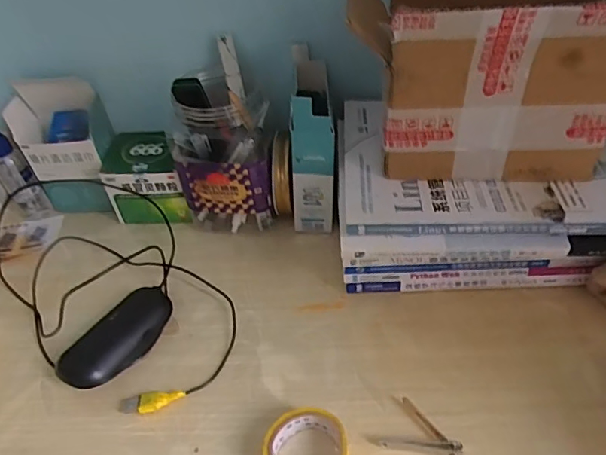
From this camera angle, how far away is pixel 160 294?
1.516 feet

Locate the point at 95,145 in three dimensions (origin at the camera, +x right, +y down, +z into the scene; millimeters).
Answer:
(-219, -86, 519)

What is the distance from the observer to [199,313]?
0.467 meters

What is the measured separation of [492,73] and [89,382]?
1.290ft

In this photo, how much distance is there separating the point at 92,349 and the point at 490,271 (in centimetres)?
35.4

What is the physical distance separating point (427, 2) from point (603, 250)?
0.246 metres

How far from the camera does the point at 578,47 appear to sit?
1.096ft

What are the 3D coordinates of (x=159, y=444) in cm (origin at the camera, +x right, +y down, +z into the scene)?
(-11.2, 16.9, 38.3)

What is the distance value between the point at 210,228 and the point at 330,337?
188 mm

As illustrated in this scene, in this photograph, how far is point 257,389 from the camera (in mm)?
409

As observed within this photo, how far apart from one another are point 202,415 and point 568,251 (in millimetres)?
321

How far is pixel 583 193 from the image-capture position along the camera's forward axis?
406 mm

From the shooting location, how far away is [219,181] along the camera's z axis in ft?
1.595

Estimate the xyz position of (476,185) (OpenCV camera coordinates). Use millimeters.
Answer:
(149, -36, 421)

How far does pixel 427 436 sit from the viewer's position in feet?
1.211

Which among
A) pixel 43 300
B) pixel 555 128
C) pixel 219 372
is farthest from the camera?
pixel 43 300

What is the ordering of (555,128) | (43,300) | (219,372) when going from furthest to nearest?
(43,300) > (219,372) > (555,128)

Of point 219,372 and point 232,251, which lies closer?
point 219,372

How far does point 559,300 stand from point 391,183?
0.631 feet

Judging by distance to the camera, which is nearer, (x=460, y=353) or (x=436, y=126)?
(x=436, y=126)

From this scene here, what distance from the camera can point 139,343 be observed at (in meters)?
0.430

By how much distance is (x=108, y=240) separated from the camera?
0.544 m

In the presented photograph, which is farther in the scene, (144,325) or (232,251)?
(232,251)
